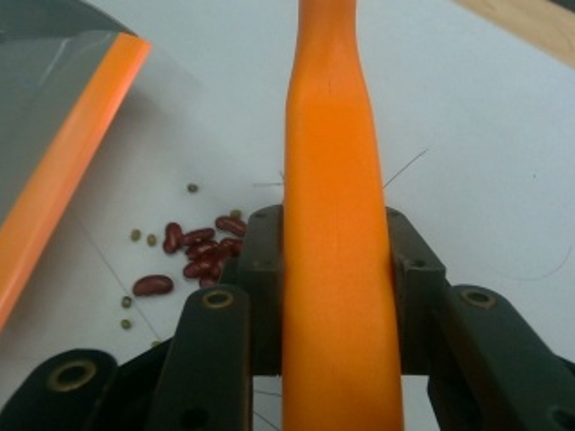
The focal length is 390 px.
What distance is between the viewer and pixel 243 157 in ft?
0.698

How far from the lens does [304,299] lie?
0.079 metres

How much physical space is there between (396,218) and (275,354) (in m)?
0.047

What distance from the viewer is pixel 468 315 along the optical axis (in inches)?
2.61

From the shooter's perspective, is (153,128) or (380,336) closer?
(380,336)

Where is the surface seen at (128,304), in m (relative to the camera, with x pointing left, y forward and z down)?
(0.070, 0.171, 0.039)

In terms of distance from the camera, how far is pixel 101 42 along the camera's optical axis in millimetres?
204

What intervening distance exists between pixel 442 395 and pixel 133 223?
6.36 inches

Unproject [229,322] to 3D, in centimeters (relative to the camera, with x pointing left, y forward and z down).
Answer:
(1.0, 6.5, 1.8)

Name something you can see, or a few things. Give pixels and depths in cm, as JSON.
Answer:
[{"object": "orange lip", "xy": [44, 196], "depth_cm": 15.9}]

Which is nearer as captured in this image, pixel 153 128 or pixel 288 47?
pixel 153 128

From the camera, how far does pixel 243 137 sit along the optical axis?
21.9 cm

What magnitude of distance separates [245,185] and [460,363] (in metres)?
0.155

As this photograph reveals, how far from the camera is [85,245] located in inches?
7.30

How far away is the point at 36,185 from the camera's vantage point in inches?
6.32

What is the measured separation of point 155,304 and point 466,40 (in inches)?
10.23

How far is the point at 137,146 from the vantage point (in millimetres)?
215

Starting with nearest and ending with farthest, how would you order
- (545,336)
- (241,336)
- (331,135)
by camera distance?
(241,336), (331,135), (545,336)
